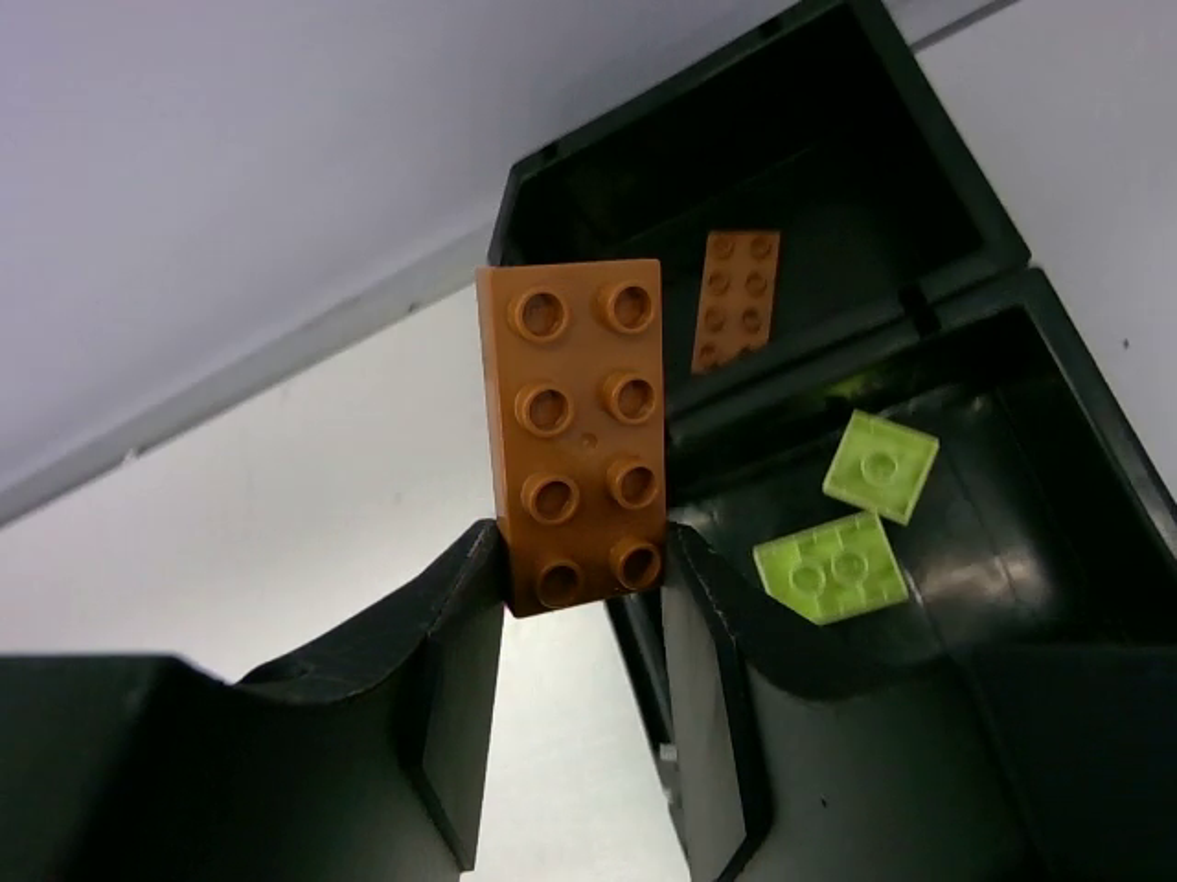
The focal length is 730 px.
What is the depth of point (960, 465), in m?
0.270
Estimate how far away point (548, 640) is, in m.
0.326
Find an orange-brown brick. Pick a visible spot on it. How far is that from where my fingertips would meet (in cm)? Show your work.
Where the fingertips would meet: pixel (582, 539), depth ~ 14.9 cm
Orange-brown brick: pixel (571, 329), depth ~ 13.0 cm
Forward = object depth - fingertip depth = 13.0 - 14.9 = -1.9 cm
Right of the fingertips ~ -0.2 cm
Down from the fingertips ~ -4.0 cm
Total distance = sqrt(forward**2 + right**2 + down**2) = sqrt((-1.9)**2 + (-0.2)**2 + (-4.0)**2) = 4.4 cm
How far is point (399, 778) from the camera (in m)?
0.068
